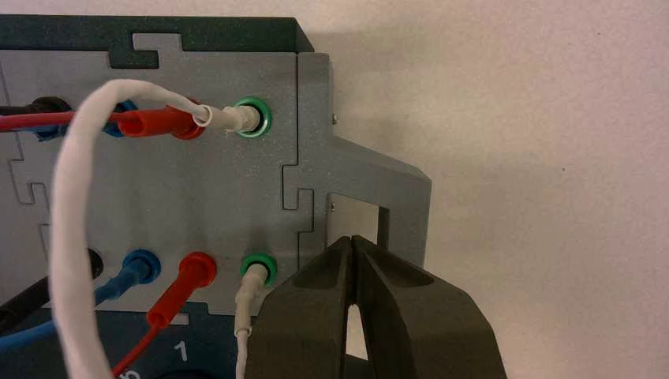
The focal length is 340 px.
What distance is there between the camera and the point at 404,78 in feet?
0.607

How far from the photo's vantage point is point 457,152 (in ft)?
0.639

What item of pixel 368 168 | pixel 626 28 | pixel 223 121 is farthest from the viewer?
pixel 626 28

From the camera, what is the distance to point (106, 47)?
107mm

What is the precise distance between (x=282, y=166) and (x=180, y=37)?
52 mm

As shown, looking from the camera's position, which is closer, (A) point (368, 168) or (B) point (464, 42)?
(A) point (368, 168)

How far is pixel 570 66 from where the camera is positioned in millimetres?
181

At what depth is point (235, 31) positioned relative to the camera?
0.342 feet

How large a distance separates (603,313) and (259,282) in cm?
23.1

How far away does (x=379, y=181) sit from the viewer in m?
0.118

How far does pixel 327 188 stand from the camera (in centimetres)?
11.8

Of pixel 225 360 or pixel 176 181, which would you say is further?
pixel 225 360

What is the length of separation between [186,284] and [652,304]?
0.277 meters

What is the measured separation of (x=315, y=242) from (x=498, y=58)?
145 millimetres

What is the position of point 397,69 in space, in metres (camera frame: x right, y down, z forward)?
(0.036, -0.067, 0.184)

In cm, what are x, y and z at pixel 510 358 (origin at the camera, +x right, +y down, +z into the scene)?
(12.4, 11.6, 23.0)

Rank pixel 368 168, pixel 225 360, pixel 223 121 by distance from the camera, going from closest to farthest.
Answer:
pixel 223 121
pixel 368 168
pixel 225 360

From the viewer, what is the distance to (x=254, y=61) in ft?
0.349

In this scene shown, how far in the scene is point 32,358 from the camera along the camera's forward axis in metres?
0.143

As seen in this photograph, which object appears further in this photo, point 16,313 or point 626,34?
point 626,34

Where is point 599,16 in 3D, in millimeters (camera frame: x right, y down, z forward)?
(141, -91, 175)

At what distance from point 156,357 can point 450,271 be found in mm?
168

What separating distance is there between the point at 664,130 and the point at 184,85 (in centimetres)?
24.7
